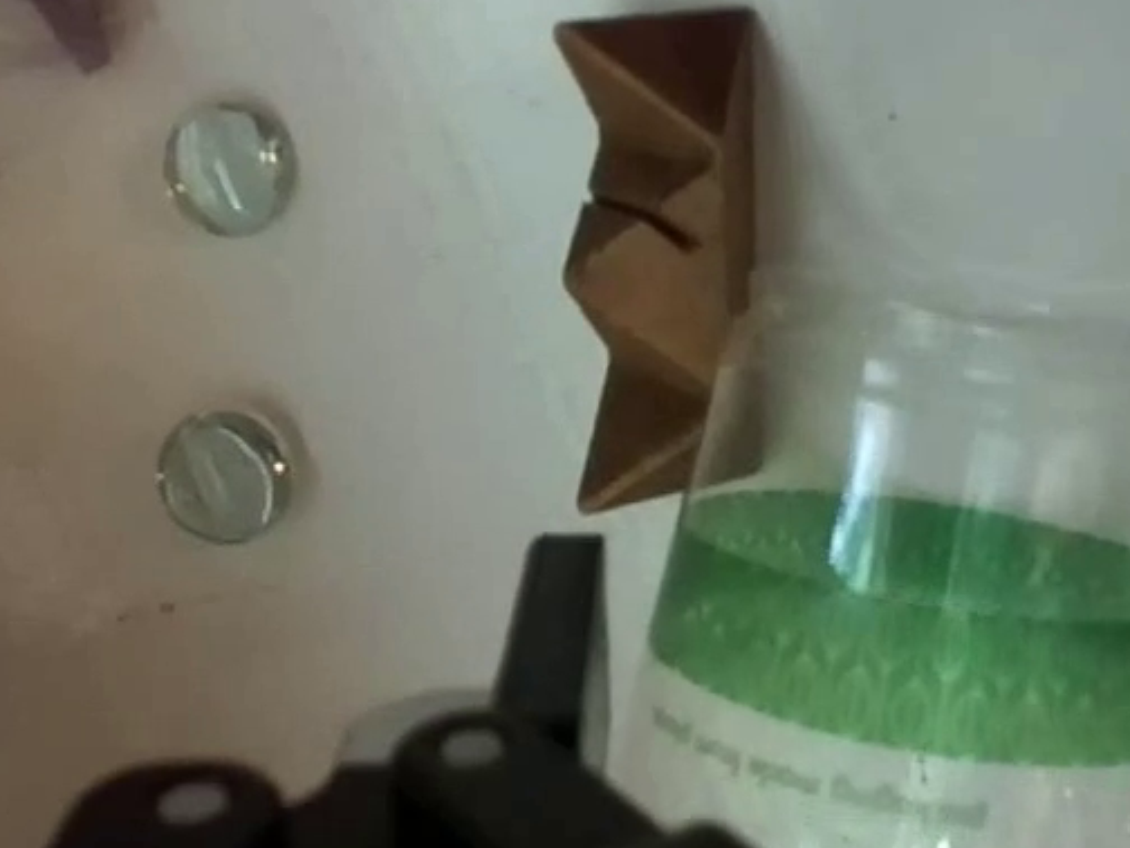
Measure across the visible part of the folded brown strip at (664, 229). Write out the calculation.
Actual size ≈ 6.1 cm
Endpoints: (657, 14), (674, 492)
Size in the image = sqrt((674 - 657)^2 + (492 - 14)^2) = 478 px
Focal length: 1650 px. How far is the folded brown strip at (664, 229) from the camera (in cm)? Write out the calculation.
Distance = focal length * actual size / size in the image = 1650 * 6.1 / 478 = 21.1 cm
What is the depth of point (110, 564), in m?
0.253
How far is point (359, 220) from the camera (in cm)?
22.8
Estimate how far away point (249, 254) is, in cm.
23.3
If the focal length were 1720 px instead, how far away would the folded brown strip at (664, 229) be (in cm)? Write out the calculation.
Distance = focal length * actual size / size in the image = 1720 * 6.1 / 478 = 21.9 cm
